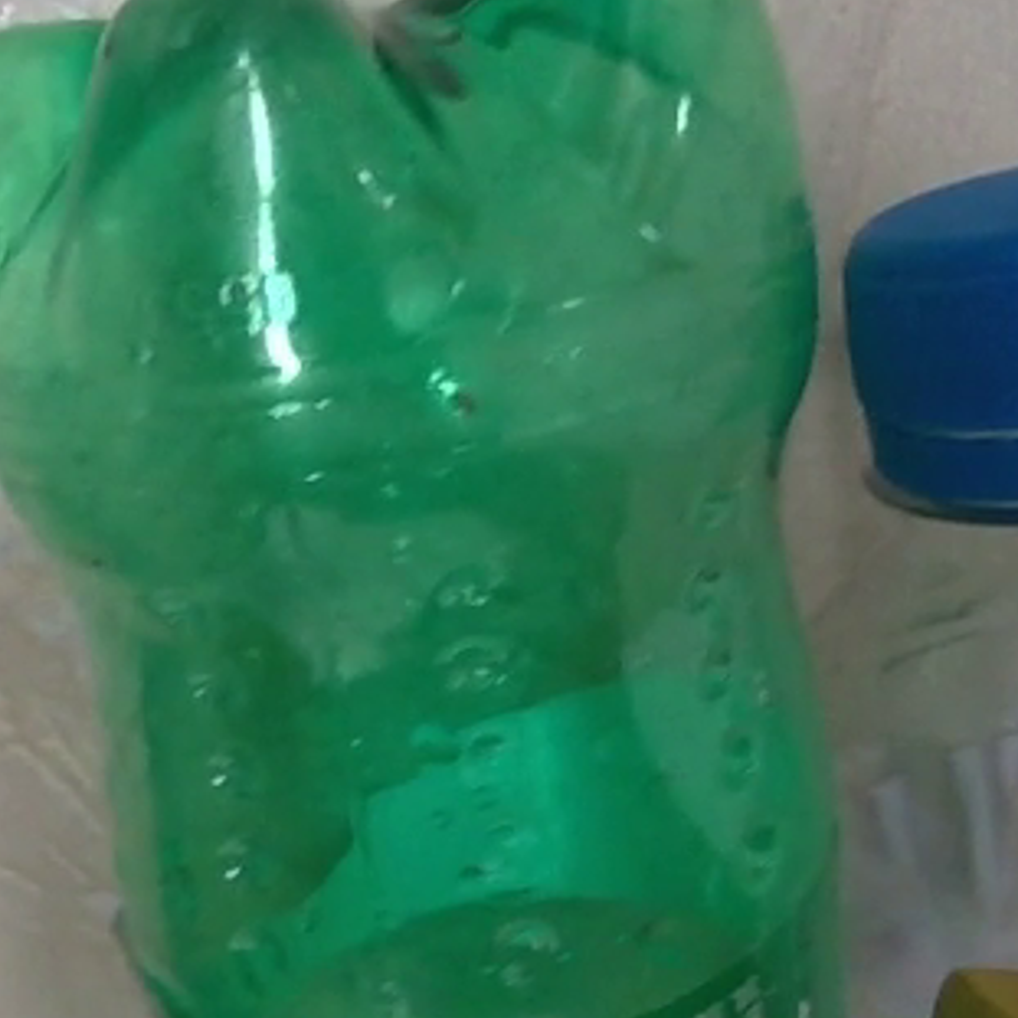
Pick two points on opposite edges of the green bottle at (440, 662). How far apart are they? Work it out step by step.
Actual span ≈ 5.3 cm
Opposite edges: (104, 712), (794, 611)
Span in pixels = sqrt((794 - 104)^2 + (712 - 611)^2) = 697 px
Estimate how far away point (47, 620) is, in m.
0.134
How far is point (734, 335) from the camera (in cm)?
8.7
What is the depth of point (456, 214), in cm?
7.5
